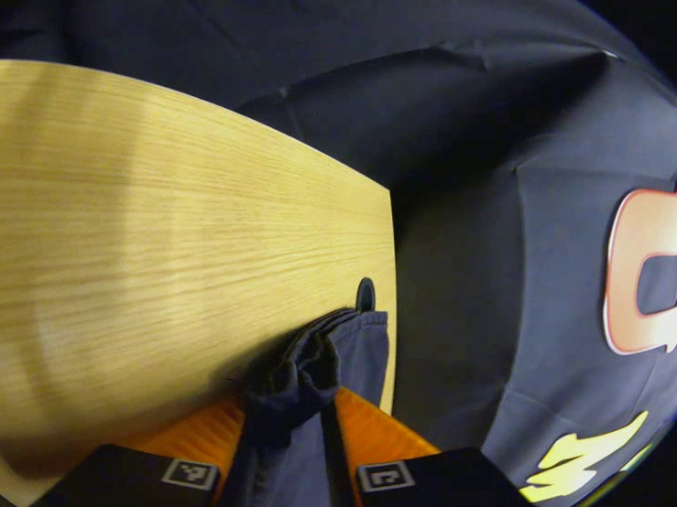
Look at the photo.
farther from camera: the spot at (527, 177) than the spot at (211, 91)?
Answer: nope
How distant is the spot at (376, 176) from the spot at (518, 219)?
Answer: 21.9 centimeters
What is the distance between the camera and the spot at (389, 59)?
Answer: 34.8 centimeters
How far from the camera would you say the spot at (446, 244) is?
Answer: 37.7 centimeters
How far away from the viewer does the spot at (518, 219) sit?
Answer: 32.7 centimeters
